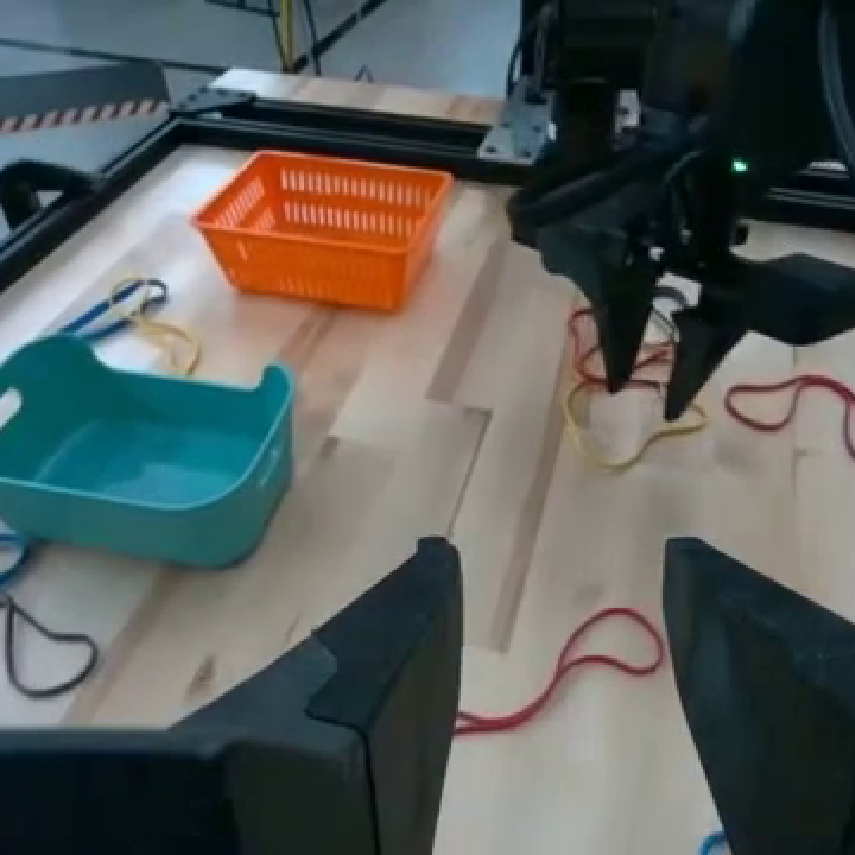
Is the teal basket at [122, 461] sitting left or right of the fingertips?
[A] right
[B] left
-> [B] left
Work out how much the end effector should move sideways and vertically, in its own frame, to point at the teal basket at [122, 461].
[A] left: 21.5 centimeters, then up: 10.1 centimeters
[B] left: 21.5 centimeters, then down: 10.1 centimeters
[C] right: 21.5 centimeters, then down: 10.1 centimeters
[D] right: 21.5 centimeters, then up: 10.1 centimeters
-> [B] left: 21.5 centimeters, then down: 10.1 centimeters
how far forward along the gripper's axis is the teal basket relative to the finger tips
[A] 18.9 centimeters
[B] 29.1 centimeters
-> [B] 29.1 centimeters
